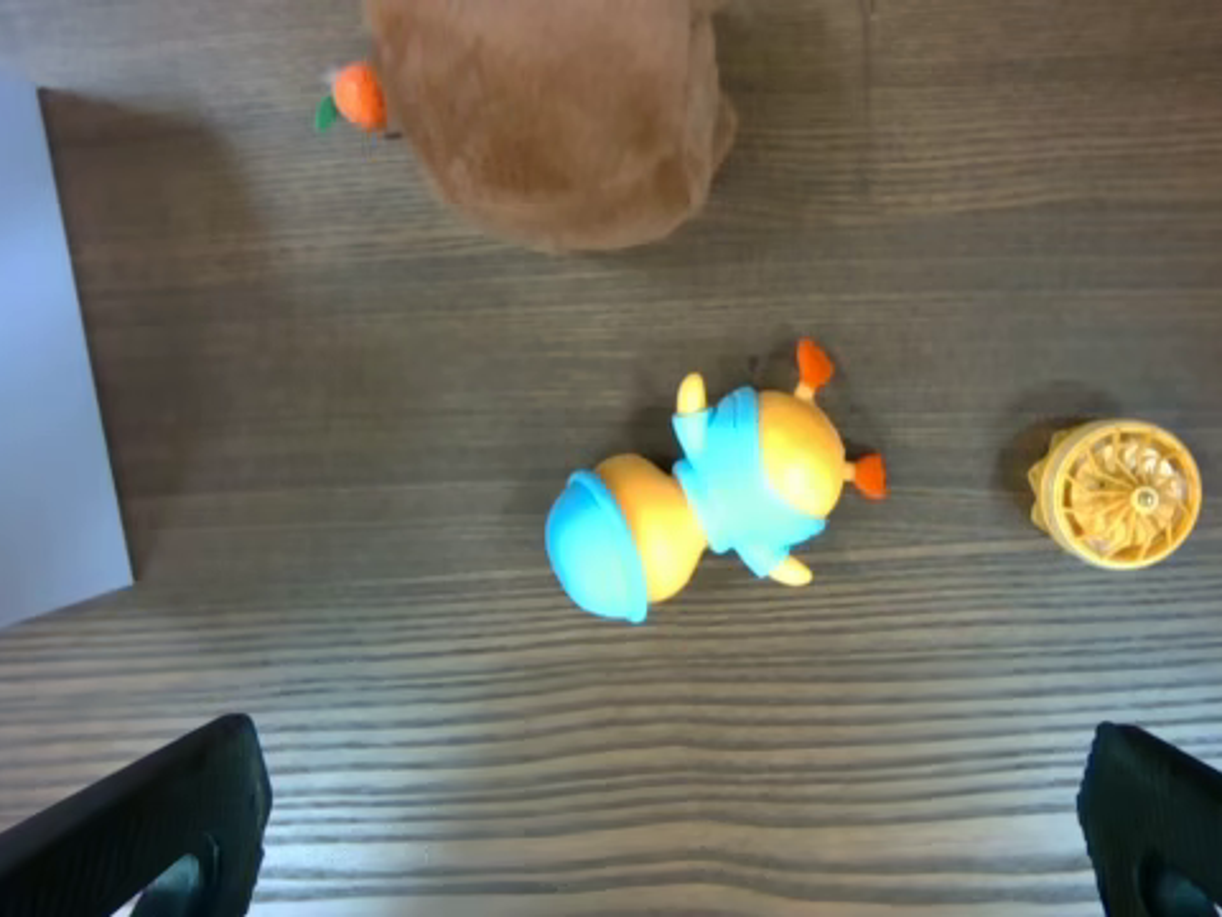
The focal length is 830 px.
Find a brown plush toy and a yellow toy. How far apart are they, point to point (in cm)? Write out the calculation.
Brown plush toy: at (561, 110), depth ≈ 21.2 cm
Yellow toy: at (1113, 480), depth ≈ 27.4 cm
Offset across the image ≈ 20.0 cm
Depth offset = 27.4 - 21.2 = 6.2 cm
Straight-line distance = √(offset across the image² + depth offset²) = √(20.0² + 6.2²) = 20.9 cm
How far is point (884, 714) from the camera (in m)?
0.31
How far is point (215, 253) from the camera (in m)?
0.30
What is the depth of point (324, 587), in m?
0.31
